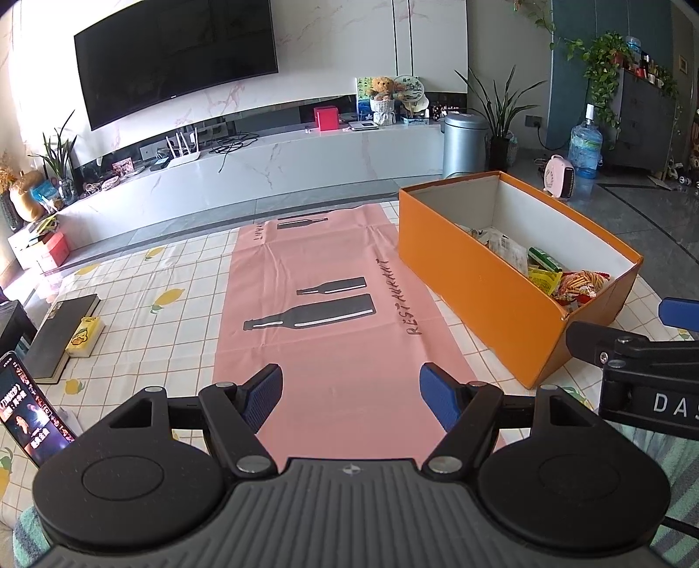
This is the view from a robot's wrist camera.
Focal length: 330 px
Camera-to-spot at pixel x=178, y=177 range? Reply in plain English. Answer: It's about 1.54 meters away.
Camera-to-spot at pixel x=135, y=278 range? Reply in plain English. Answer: It's about 0.53 meters away.
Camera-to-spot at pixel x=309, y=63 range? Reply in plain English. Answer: It's about 1.50 meters away.
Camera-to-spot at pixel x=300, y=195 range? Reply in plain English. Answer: It's about 1.72 meters away.
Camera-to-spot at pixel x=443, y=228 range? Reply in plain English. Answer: It's about 0.37 meters away.
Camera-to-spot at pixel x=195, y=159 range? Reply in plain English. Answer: It's about 1.53 meters away.
